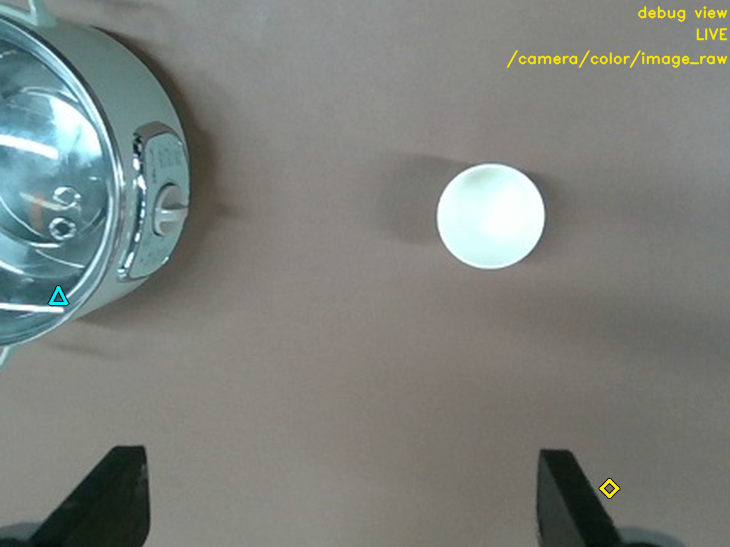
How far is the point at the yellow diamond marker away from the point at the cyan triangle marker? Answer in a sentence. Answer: The estimated distance from the point at the cyan triangle marker to the point at the yellow diamond marker is 19.6 inches.
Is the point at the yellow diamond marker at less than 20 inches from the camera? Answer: No
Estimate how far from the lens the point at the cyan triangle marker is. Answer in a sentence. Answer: Looking through the camera, the point at the cyan triangle marker is about 19.7 inches away.
